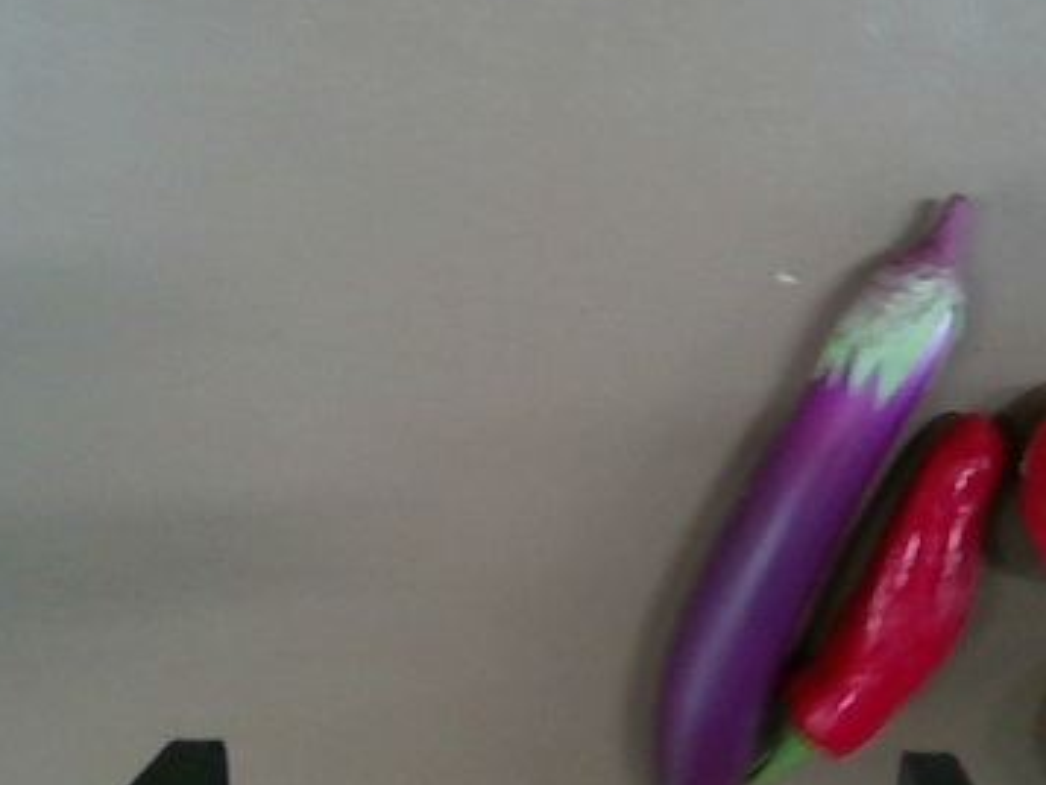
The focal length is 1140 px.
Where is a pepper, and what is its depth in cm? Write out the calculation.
Pixel: (898, 625)
Opposite edges: (817, 754), (1003, 435)
Span in pixels = sqrt((1003 - 817)^2 + (754 - 435)^2) = 369 px
True span ≈ 13.4 cm
Distance = focal length * true span / span in pixels = 1140 * 13.4 / 369 = 41.4 cm
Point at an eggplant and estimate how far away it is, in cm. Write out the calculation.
Pixel: (892, 344)
Opposite edges: (750, 475), (847, 522)
Span in pixels = sqrt((847 - 750)^2 + (522 - 475)^2) = 108 px
True span ≈ 3.7 cm
Distance = focal length * true span / span in pixels = 1140 * 3.7 / 108 = 39.1 cm
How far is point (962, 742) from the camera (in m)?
0.459
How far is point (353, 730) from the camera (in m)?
0.434
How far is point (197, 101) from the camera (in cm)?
37.5
